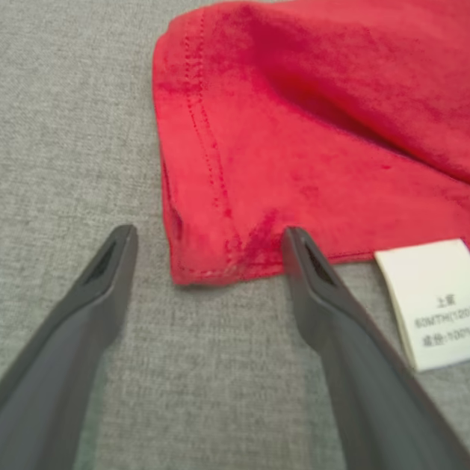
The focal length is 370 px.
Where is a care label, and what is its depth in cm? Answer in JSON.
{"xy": [433, 277], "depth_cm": 9.8}
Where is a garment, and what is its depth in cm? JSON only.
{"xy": [376, 119], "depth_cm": 12.1}
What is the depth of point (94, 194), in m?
0.107
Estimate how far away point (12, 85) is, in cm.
13.0
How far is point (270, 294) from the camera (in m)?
0.097
